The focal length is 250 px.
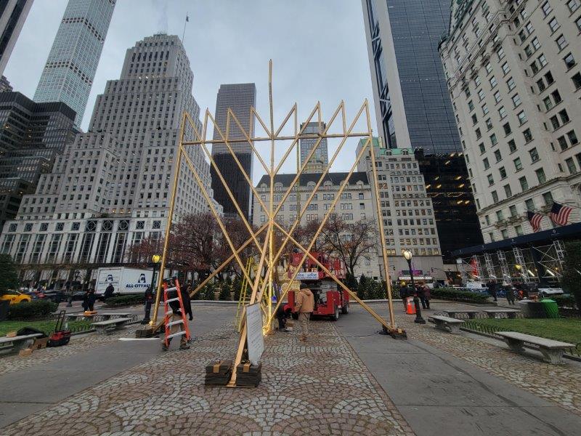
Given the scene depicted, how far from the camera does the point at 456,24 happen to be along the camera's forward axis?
51.7 metres

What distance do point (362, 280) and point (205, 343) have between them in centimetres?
2526

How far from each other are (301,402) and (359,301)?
4.67 meters

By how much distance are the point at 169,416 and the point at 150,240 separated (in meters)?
59.8

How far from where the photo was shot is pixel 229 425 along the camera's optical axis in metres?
3.30

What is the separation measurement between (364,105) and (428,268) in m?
69.6

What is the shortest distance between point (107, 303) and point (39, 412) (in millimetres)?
21337

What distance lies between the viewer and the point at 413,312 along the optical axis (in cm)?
1684

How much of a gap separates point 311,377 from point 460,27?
70324 mm

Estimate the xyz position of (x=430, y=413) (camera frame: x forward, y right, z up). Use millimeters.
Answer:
(3652, 2021, -2819)

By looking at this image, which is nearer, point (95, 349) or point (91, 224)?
point (95, 349)

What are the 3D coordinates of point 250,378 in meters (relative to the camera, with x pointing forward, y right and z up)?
(4.54, -0.71, -2.88)

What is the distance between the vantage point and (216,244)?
41.5 m

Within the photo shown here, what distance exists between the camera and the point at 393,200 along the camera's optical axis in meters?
75.3

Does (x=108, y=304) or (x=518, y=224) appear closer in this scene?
(x=108, y=304)

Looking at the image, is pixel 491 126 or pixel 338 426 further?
pixel 491 126

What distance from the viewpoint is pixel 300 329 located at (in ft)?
35.2

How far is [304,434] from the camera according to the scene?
10.3 feet

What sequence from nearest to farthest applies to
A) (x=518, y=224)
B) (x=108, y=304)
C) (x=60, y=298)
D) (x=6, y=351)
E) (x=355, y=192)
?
(x=6, y=351), (x=108, y=304), (x=60, y=298), (x=518, y=224), (x=355, y=192)

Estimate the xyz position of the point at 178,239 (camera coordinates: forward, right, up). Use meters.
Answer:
(36.03, -16.00, -3.06)

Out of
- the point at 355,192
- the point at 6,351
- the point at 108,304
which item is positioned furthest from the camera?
the point at 355,192

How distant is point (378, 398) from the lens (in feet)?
13.6

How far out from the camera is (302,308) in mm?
8734
